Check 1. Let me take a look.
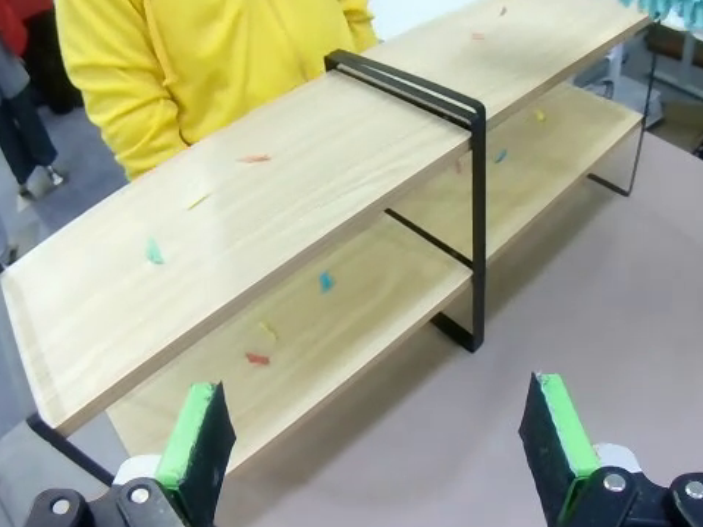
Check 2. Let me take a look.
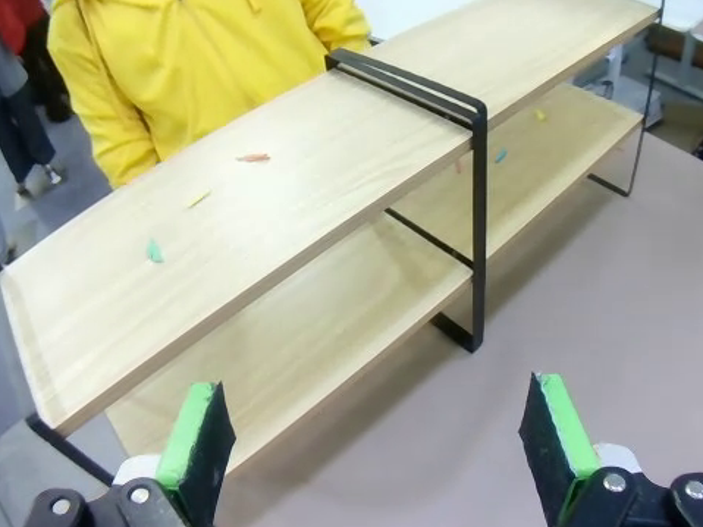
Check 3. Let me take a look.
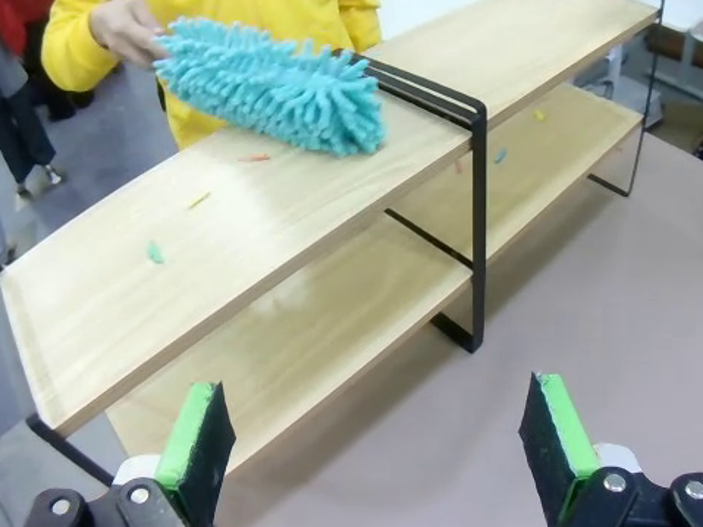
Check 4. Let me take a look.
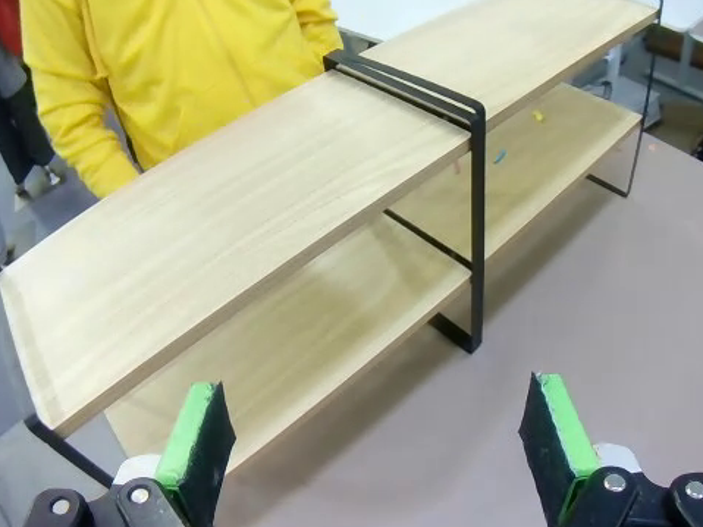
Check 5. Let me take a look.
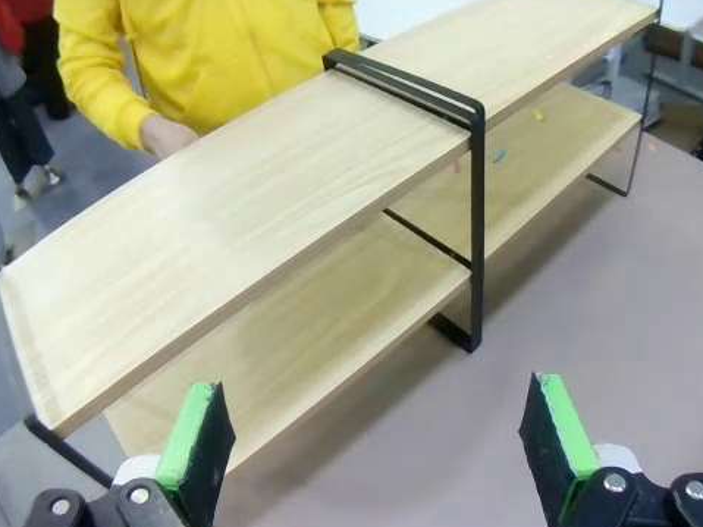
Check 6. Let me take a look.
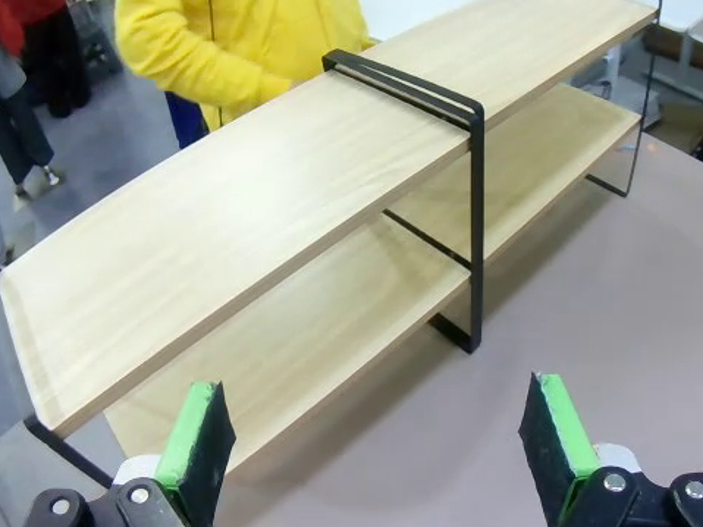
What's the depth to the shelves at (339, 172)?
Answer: 42.9 centimetres.
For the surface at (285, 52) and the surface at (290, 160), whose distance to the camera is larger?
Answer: The surface at (285, 52).
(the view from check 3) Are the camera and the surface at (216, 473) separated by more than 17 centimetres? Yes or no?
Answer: No.
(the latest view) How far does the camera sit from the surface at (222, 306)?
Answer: 35.7 centimetres.
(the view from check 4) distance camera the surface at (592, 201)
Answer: 82.6 centimetres.
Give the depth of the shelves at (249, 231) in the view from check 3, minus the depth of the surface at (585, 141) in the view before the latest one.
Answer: -28.2 centimetres.
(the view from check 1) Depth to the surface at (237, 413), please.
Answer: 50.2 centimetres.
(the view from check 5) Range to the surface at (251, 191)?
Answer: 42.9 centimetres.
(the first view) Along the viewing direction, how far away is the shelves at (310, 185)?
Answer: 42.5 centimetres.
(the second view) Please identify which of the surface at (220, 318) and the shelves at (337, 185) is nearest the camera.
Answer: The surface at (220, 318).
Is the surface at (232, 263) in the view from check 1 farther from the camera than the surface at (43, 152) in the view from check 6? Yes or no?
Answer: No.
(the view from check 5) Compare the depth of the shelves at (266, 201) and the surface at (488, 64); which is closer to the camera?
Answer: The shelves at (266, 201).
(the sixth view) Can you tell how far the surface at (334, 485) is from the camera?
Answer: 59.2 centimetres.
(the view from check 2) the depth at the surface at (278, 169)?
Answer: 44.4 centimetres.
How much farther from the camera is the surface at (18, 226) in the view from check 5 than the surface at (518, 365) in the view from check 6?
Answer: 159.9 centimetres.
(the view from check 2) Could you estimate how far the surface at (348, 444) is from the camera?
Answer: 62.7 centimetres.
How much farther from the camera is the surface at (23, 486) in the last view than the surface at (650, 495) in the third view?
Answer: 133.1 centimetres.
